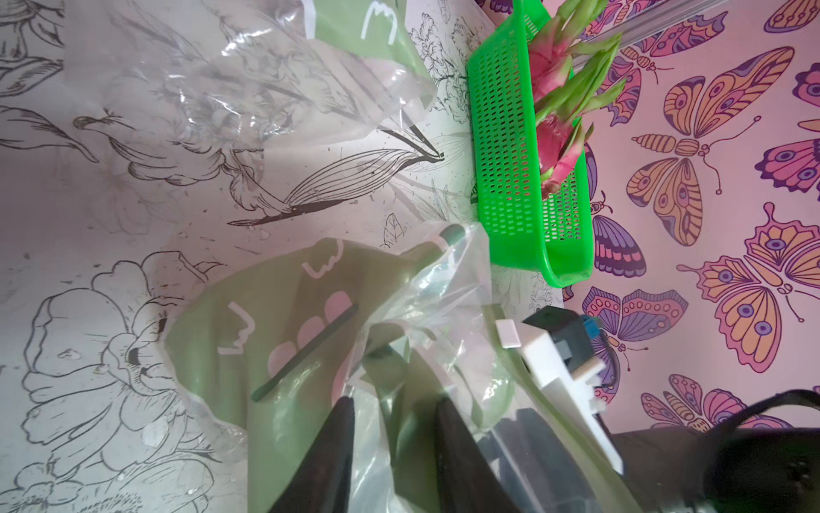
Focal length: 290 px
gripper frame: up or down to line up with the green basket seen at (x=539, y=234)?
Down
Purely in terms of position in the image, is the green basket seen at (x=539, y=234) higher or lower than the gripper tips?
Higher
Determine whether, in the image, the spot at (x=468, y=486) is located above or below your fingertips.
Below
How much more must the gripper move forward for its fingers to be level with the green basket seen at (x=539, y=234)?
23.8 cm
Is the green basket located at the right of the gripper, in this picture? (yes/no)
Yes
